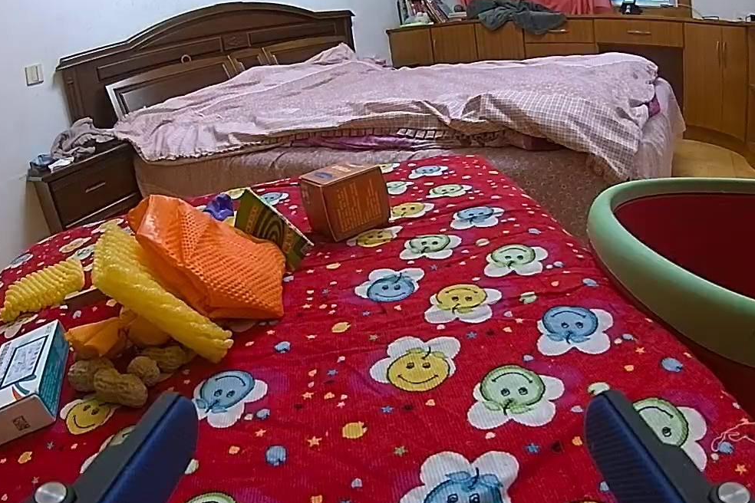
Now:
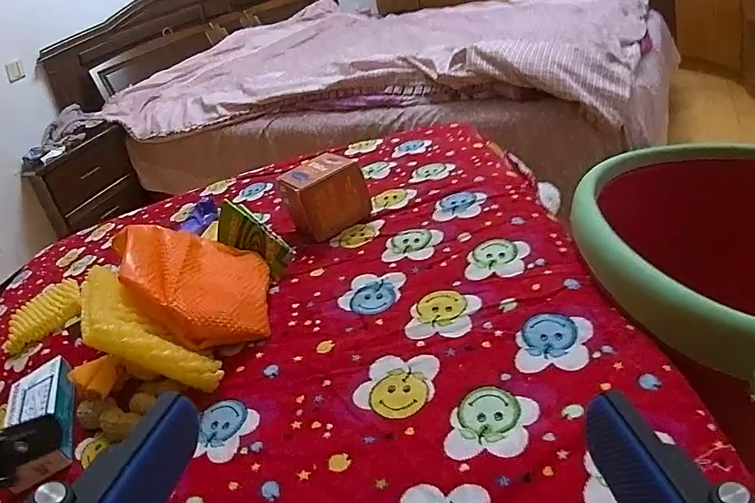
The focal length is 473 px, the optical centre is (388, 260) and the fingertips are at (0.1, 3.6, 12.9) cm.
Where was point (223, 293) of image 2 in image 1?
[240, 268]
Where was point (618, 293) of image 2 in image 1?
[636, 289]
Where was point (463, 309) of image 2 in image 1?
[483, 299]
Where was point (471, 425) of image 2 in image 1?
[495, 399]
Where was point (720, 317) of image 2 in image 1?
[739, 304]
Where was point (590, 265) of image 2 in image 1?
[608, 267]
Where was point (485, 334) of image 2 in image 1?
[506, 321]
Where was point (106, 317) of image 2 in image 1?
[121, 265]
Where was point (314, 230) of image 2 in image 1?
[332, 228]
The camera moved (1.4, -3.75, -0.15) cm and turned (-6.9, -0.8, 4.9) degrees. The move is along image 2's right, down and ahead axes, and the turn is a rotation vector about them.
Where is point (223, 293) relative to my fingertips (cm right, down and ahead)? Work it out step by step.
Match in image 1: (240, 268)
Lens distortion: small
With the camera's turn undone = (240, 268) rotated by (6.9, 0.8, -4.9) degrees = (245, 223)
Parallax in y = 223 - 293 = -70 px
Pixels from centre = 223 - 260 = -37 px
Depth = (focal length · move down - pixels from centre · move ahead) / parallax = (473 · (-3.75) - (-37) · (-0.15)) / (-70) = (-1773.75 - 5.55) / (-70) = -1779.3 / (-70) = 25.4 cm
Right of the camera ≈ -9.3 cm
Down from the camera ≈ 1.9 cm
From the fingertips = (right, down, depth) - fingertips = (-9.3, 1.9, 25.4) - (0.1, 3.6, 12.9) = (-9.4, -1.7, 12.5) cm
Would closing now pinch that exact spot? no
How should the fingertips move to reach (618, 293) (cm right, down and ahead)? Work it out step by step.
Match in image 1: (636, 289)
Lens distortion: large, but it has little effect on this depth
With the camera's turn undone = (636, 289) rotated by (6.9, 0.8, -4.9) degrees = (644, 210)
Parallax in y = 210 - 293 = -83 px
Pixels from centre = 210 - 260 = -50 px
Depth = (focal length · move down - pixels from centre · move ahead) / parallax = (473 · (-3.75) - (-50) · (-0.15)) / (-83) = (-1773.75 - 7.5) / (-83) = -1781.25 / (-83) = 21.5 cm
Right of the camera ≈ 11.4 cm
Down from the camera ≈ 1.6 cm
From the fingertips = (right, down, depth) - fingertips = (11.4, 1.6, 21.5) - (0.1, 3.6, 12.9) = (11.3, -2.0, 8.6) cm
Would closing now pinch that exact spot? no
